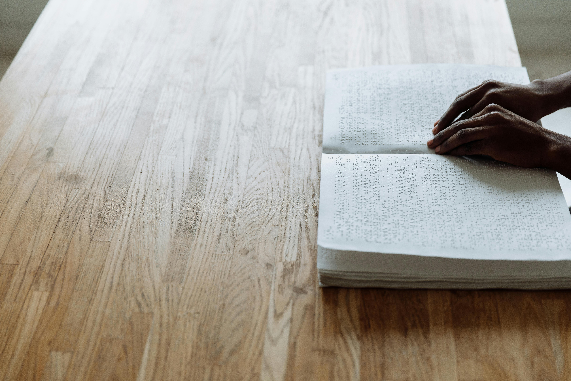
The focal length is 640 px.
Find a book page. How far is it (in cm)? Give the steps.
Location: (397, 103)
Edges: (323, 125), (523, 67)
Size in the image = sqrt((523 - 323)^2 + (125 - 67)^2) = 208 px
Real size ≈ 28.5 cm
Distance = focal length * real size / size in the image = 640 * 28.5 / 208 = 87.7 cm
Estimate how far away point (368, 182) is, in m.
0.755
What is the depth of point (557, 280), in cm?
69.3
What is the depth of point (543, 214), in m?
0.719
